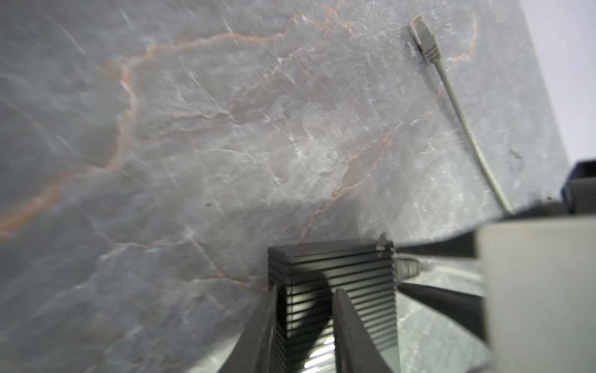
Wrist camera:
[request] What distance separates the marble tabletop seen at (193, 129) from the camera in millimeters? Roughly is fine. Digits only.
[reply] 105
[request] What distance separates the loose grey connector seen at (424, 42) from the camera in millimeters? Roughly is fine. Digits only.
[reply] 201
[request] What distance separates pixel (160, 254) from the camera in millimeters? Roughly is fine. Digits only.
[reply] 93
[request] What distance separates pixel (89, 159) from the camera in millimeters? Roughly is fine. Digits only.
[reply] 86
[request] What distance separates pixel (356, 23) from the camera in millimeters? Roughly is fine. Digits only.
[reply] 170
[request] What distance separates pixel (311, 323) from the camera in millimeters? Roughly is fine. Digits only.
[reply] 90
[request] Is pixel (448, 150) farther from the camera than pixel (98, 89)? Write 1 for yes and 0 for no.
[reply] 1
